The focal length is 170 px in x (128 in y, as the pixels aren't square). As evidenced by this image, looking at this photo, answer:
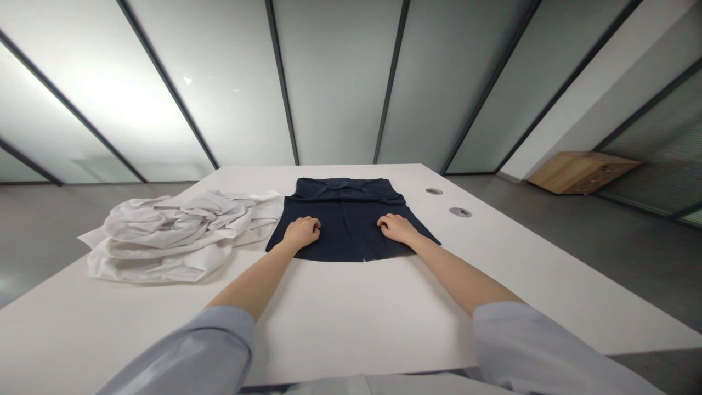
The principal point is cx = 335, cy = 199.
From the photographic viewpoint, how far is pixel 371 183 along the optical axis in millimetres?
786

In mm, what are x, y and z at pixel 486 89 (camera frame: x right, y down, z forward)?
(1455, -1400, 1643)

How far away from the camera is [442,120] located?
1.804 metres

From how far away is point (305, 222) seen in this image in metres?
0.455

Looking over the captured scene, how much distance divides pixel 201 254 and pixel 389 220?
1.566 ft

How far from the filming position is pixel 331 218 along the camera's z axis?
54.6 centimetres

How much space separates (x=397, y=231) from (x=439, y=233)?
16.4 centimetres

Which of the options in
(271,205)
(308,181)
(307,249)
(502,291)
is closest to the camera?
(502,291)

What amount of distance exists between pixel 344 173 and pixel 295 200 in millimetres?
384

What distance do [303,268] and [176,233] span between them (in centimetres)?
31.0

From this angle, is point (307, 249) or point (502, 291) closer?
point (502, 291)

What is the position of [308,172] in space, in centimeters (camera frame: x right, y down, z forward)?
(-14.6, -18.5, 90.4)

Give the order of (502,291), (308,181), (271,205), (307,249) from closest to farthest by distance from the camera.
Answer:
(502,291), (307,249), (271,205), (308,181)

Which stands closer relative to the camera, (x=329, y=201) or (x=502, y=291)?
(x=502, y=291)

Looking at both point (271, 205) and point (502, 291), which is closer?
point (502, 291)

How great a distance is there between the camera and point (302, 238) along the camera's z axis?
1.361 ft

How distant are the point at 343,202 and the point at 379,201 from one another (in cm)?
13.4

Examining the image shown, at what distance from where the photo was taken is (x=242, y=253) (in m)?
0.440

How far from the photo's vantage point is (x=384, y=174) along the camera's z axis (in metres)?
0.893

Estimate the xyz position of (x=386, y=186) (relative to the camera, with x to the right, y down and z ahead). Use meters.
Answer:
(0.226, -0.072, 0.765)

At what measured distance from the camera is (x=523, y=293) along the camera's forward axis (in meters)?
0.362

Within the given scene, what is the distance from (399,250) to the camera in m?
0.434

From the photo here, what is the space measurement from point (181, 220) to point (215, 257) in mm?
142
